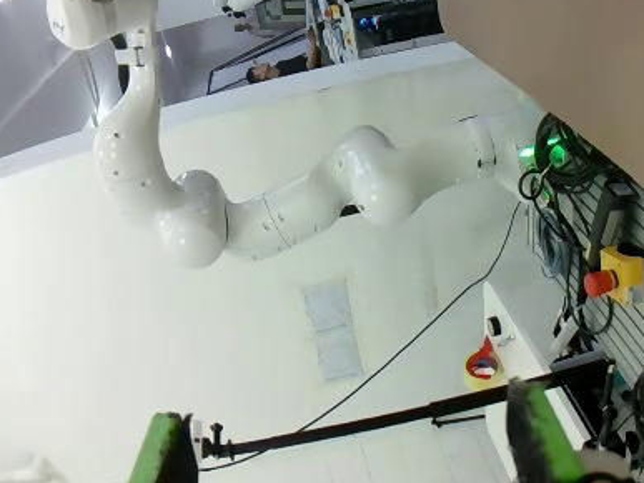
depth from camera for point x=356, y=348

271.6 cm

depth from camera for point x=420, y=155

100.2 cm

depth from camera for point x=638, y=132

54.9 cm

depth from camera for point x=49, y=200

214.2 cm

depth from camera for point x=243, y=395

278.6 cm

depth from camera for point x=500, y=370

140.7 cm

